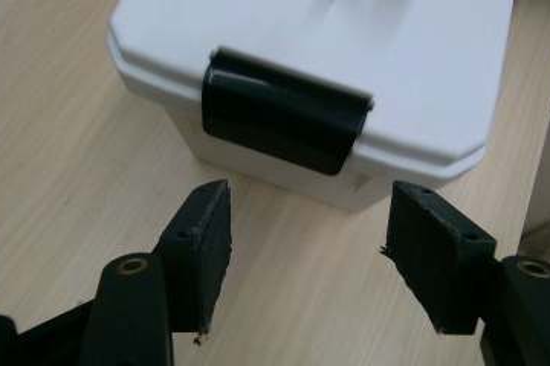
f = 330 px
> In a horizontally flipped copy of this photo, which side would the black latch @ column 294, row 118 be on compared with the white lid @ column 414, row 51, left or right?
right
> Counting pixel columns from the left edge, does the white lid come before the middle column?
no
